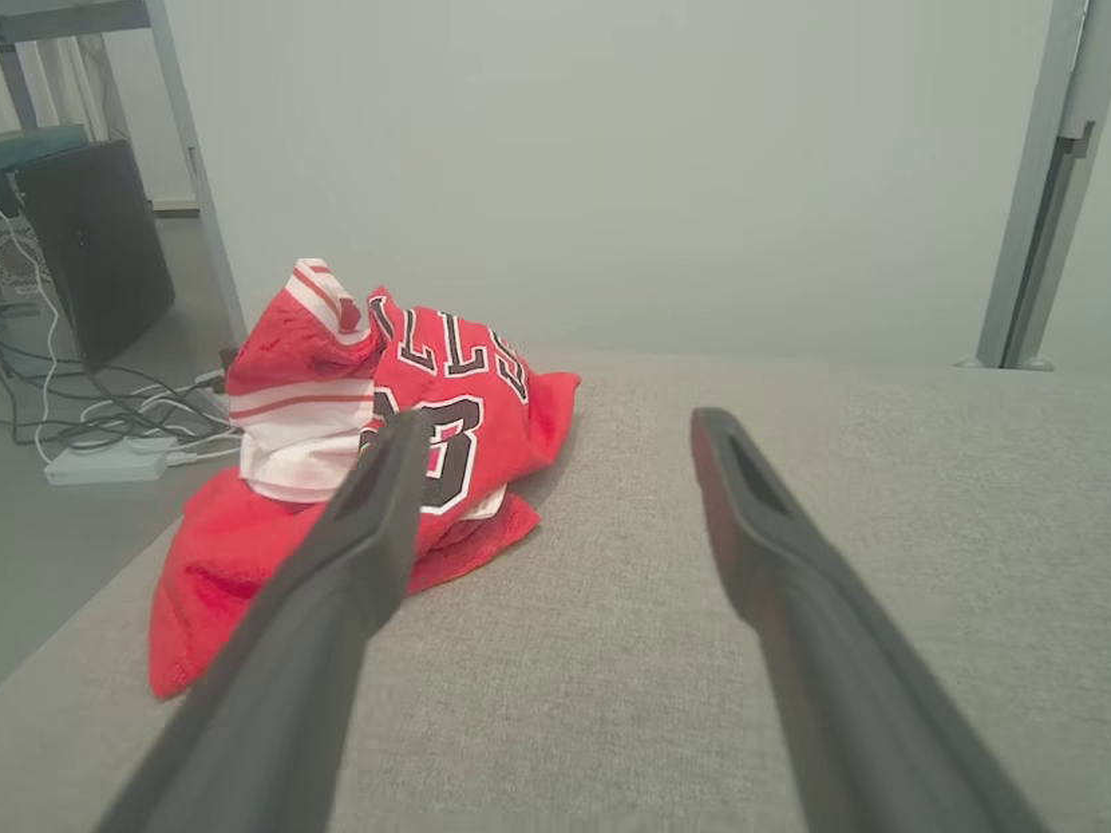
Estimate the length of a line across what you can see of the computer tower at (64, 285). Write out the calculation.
True span: about 42.8 cm
Opposite edges: (30, 161), (87, 367)
Span in pixels = sqrt((87 - 30)^2 + (367 - 161)^2) = 214 px
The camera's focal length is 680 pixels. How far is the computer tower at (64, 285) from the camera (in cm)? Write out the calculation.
Distance from the camera = focal length * true span / span in pixels = 680 * 42.8 / 214 = 136.0 cm
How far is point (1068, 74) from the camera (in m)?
0.656
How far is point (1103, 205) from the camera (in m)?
0.701
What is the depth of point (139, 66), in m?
2.747
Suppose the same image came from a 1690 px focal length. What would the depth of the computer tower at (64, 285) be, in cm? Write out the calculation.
Distance from the camera = focal length * true span / span in pixels = 1690 * 42.8 / 214 = 338.0 cm
